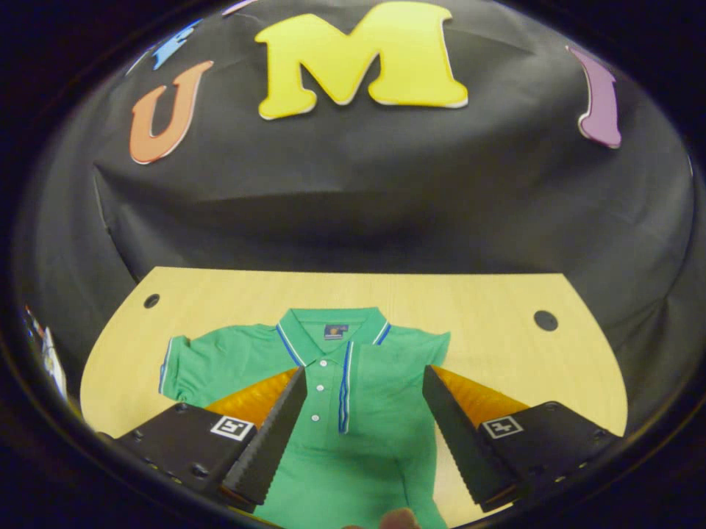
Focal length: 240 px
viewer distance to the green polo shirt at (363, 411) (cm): 22.6
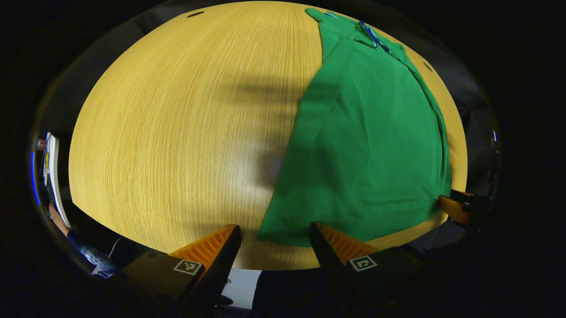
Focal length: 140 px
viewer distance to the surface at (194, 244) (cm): 7.5
